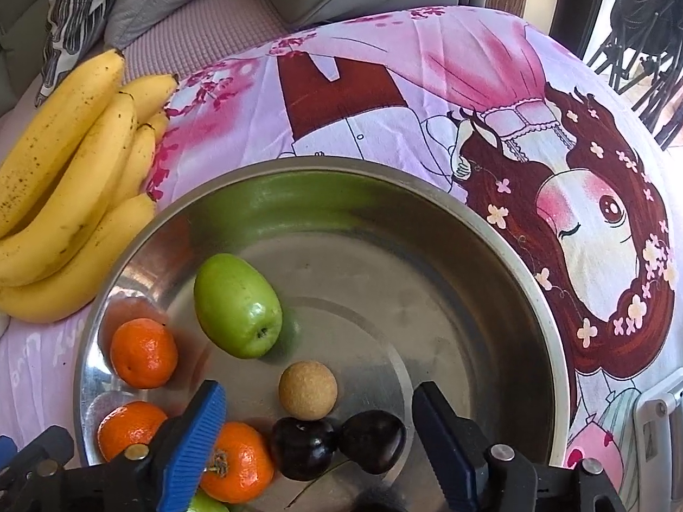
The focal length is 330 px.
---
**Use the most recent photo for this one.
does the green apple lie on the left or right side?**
Left.

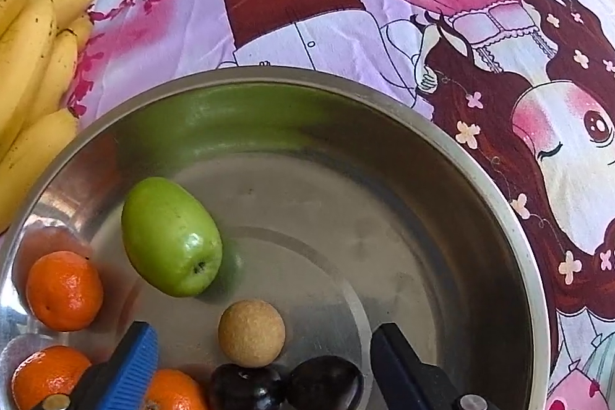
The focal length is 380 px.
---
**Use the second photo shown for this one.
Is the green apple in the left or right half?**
Left.

